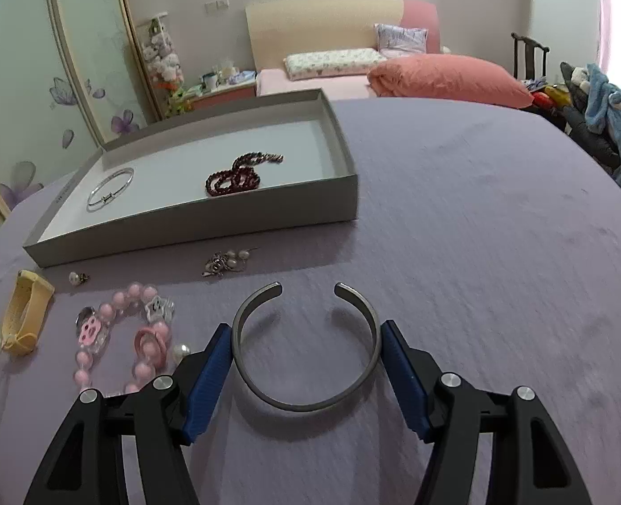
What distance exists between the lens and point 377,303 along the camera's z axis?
5.37 inches

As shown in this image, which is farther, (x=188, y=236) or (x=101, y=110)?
(x=101, y=110)

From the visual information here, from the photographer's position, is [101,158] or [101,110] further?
[101,110]

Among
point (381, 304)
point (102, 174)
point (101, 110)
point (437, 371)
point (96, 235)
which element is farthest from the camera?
point (101, 110)

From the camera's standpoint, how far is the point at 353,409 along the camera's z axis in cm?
10.3

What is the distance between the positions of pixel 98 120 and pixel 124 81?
48.2cm

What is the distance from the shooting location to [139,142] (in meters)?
0.300

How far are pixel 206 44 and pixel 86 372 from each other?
2.195 meters

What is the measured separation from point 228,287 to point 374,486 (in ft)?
0.419

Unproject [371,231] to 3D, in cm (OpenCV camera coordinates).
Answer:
(3.8, -1.3, 17.0)

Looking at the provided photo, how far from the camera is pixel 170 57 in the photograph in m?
1.374

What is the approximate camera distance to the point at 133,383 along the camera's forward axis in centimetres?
11.0

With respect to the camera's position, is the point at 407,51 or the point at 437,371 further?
the point at 407,51

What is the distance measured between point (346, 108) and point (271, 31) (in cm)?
181.3

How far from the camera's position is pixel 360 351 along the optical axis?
121 millimetres

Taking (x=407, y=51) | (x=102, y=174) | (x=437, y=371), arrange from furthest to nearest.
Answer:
(x=407, y=51) → (x=102, y=174) → (x=437, y=371)

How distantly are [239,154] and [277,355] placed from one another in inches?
8.01

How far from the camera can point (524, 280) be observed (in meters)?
0.132

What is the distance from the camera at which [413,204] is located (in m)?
0.183

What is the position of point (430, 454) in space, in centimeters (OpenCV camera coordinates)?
(5.0, 8.4, 8.4)

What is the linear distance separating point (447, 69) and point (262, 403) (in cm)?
122.9

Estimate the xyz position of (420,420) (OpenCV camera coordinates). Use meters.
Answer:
(0.031, 0.047, 0.063)

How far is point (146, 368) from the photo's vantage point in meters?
0.112
